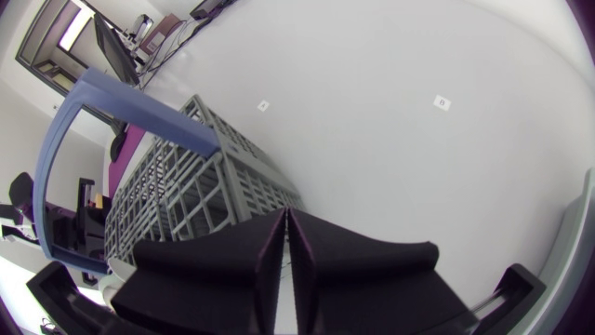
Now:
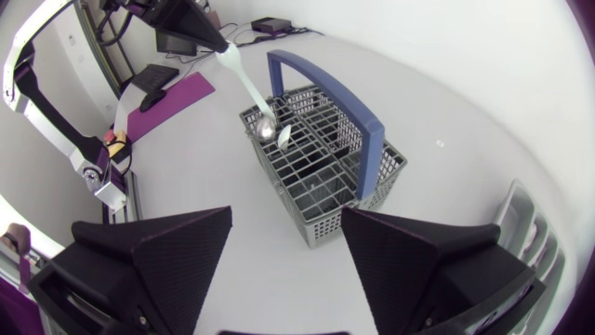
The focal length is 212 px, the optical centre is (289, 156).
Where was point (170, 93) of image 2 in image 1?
[128, 134]
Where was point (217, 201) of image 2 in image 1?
hidden
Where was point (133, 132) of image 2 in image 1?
[111, 187]
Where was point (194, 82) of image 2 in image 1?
hidden
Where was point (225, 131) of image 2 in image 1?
hidden
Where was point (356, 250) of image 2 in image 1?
on the gripper
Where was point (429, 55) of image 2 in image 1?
out of view
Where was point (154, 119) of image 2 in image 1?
[120, 169]
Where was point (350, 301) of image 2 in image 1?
out of view
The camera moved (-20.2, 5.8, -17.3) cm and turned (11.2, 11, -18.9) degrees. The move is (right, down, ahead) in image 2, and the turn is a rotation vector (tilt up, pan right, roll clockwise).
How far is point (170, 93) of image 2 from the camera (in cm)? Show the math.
Same point in image 1: (128, 134)
Lens distortion: too large to triangulate
Depth ≈ 69.2 cm
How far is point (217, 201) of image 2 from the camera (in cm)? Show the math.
Same point in image 1: hidden, so can't triangulate
Depth ≈ 37.1 cm
